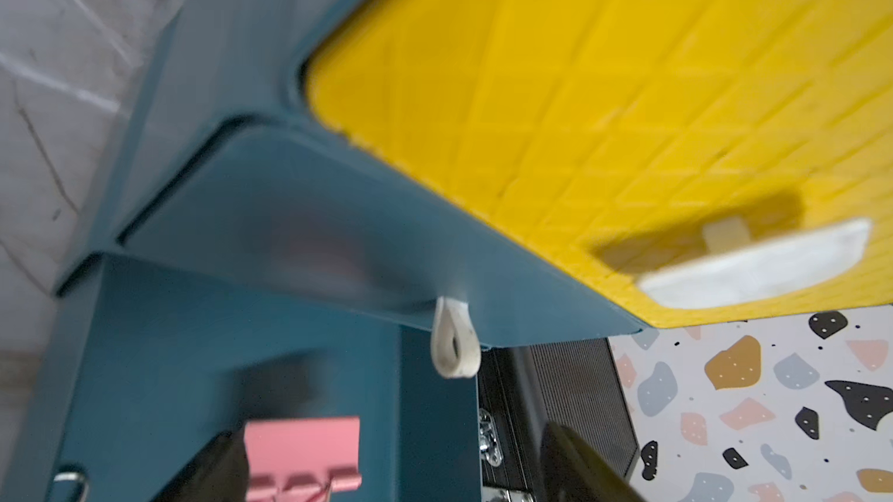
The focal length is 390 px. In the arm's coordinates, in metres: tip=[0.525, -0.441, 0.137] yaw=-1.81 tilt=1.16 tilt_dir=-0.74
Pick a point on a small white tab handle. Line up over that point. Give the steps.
Small white tab handle: at (454, 344)
Where the gripper would land: (197, 445)
Gap right in the picture ≈ 0.026 m
Gap up in the picture ≈ 0.026 m
Picture right, in the arm's axes = (cos(yaw), sin(yaw)) = (cos(-1.81), sin(-1.81)) = (-0.237, -0.972)
Picture up, in the arm's axes = (-sin(yaw), cos(yaw)) = (0.972, -0.237)
Move = gap right · picture right + gap up · picture up = 0.026 · (-0.237, -0.972) + 0.026 · (0.972, -0.237) = (0.019, -0.031) m
New position = tip + move = (0.525, -0.441) + (0.019, -0.031) = (0.544, -0.472) m
Length of the move = √(0.019² + (-0.031)²) = 0.036 m
Lined up to begin with (within 0.02 m)? 0.036 ≥ 0.02, so no
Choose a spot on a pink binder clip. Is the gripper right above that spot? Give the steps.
Pink binder clip: at (302, 453)
Where the gripper would land: (197, 445)
Gap right in the picture ≈ 0.031 m
Gap up in the picture ≈ -0.004 m
Picture right, in the arm's axes = (cos(yaw), sin(yaw)) = (cos(-1.81), sin(-1.81)) = (-0.237, -0.972)
Picture up, in the arm's axes = (-sin(yaw), cos(yaw)) = (0.972, -0.237)
Move = gap right · picture right + gap up · picture up = 0.031 · (-0.237, -0.972) + (-0.004) · (0.972, -0.237) = (-0.011, -0.029) m
New position = tip + move = (0.525, -0.441) + (-0.011, -0.029) = (0.514, -0.470) m
Length of the move = √((-0.011)² + (-0.029)²) = 0.031 m
Lined up (within 0.02 m)? 0.031 ≥ 0.02, so no
